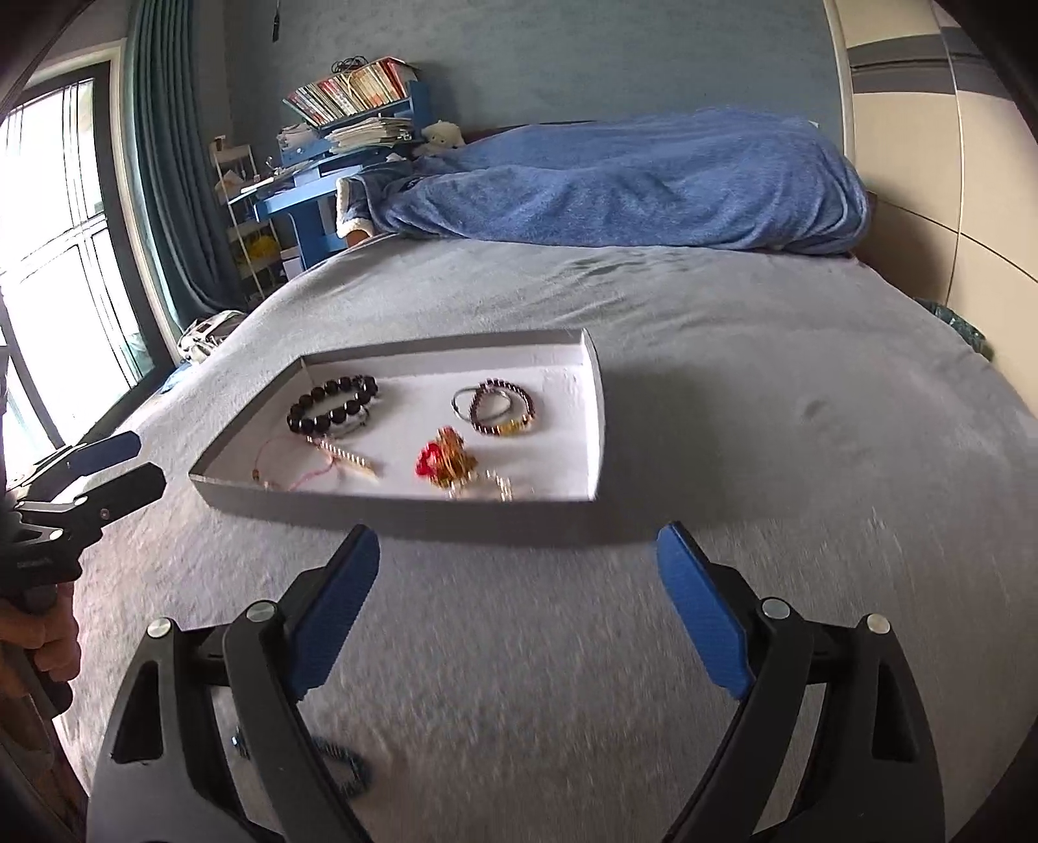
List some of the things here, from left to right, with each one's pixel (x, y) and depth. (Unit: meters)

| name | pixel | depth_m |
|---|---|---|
| blue desk | [300, 201] | 1.303 |
| black beaded bracelet | [362, 389] | 0.348 |
| red and gold ornament | [444, 460] | 0.242 |
| dark red beaded bracelet | [489, 386] | 0.329 |
| blue blanket | [735, 179] | 0.667 |

